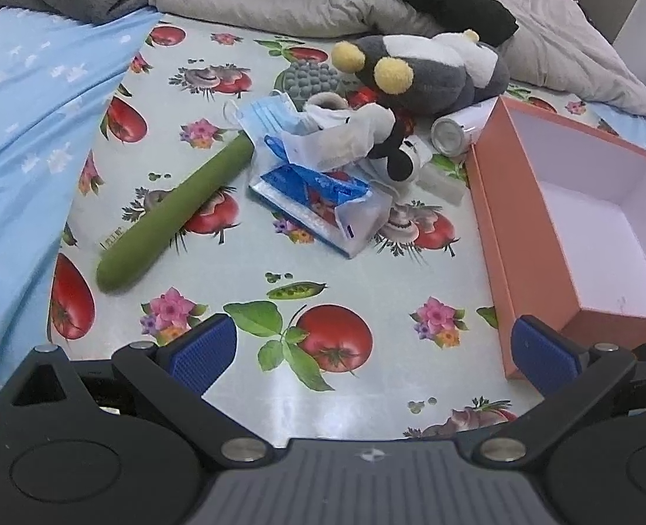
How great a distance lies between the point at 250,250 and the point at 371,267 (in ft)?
0.41

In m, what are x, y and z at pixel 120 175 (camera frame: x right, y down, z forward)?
(-0.225, -0.090, 0.441)

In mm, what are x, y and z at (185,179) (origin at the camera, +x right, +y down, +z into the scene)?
(-157, -91, 474)

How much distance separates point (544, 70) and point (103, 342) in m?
0.95

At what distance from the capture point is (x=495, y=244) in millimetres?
464

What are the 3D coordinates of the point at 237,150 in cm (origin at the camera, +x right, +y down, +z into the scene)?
(-9.9, -12.5, 48.1)

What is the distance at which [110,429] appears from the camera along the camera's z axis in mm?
65

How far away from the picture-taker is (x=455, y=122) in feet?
1.85

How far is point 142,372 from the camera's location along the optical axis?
0.09m

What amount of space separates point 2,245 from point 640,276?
0.80 meters

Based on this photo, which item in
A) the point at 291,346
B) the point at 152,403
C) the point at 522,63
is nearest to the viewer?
the point at 152,403

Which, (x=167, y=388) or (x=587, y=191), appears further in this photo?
(x=587, y=191)

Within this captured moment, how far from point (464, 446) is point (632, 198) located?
727 mm

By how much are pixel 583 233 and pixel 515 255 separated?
225 millimetres

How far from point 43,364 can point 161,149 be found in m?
0.45

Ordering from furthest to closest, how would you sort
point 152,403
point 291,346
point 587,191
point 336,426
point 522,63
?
point 522,63 > point 587,191 > point 291,346 > point 336,426 > point 152,403

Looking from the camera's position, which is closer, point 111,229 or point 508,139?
point 111,229

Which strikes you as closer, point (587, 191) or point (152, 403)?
point (152, 403)

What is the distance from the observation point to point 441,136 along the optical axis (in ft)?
1.95

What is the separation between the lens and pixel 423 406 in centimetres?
36.1

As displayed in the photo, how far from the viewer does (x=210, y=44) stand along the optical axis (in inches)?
25.53

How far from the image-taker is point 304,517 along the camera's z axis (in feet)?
0.16

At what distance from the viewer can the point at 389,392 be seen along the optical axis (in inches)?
14.41
